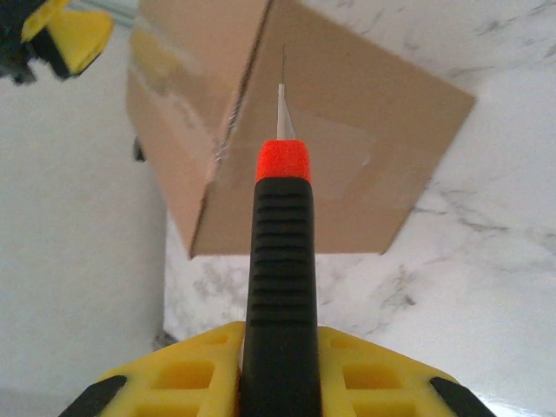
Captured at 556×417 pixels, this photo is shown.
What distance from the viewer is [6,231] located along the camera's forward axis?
24.85 inches

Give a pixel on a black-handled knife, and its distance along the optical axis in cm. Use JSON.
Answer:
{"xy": [280, 261], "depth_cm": 7.1}

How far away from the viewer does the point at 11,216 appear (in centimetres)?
63.7

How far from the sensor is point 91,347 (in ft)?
2.310

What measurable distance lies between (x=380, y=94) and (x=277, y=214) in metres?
0.134

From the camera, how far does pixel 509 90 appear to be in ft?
0.685

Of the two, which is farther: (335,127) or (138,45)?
(138,45)

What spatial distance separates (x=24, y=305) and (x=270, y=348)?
2.508 ft

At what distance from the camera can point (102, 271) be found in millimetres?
722

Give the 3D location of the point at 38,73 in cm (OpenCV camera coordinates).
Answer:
(-47.8, -27.6, 67.7)

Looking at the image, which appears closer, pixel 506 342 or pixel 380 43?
pixel 506 342

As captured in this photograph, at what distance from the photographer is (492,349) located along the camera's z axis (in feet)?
0.688

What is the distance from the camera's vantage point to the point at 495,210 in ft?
0.696

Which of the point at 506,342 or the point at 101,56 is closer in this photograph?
the point at 506,342

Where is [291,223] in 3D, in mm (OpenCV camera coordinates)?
(3, 3, 73)

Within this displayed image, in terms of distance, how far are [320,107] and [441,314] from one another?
0.169 meters

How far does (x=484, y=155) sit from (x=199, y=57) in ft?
0.606

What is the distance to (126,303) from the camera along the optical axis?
748 mm
